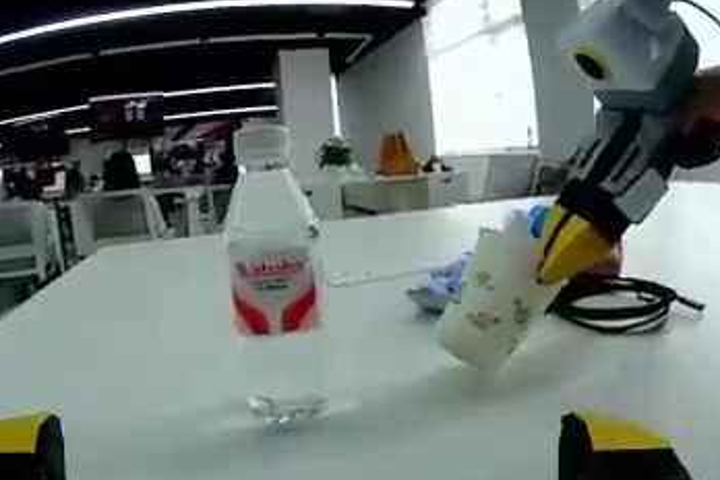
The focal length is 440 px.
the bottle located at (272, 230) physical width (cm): 5
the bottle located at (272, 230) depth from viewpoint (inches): 9
